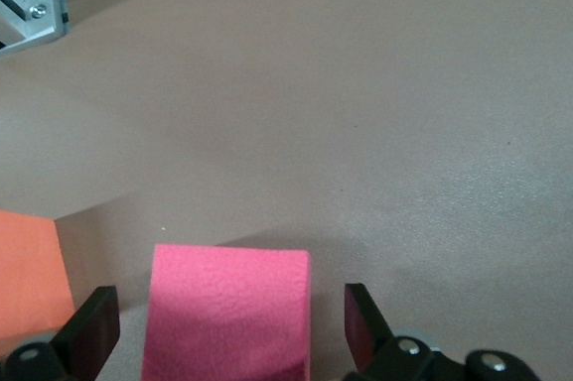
Would `dist(the metal frame rail @ [7, 6]) > dist(the pinkish-red block @ [236, 289])` evaluate to true, with dist measured from the camera? Answer: Yes.
Moving the metal frame rail @ [7, 6] only sideways to close the gap with the pinkish-red block @ [236, 289], does it go right or left? Answer: Right.
If the metal frame rail @ [7, 6] and the pinkish-red block @ [236, 289] got mixed up and traded places, where would the pinkish-red block @ [236, 289] sit relative to the metal frame rail @ [7, 6] afterward, left or right? Answer: Left.
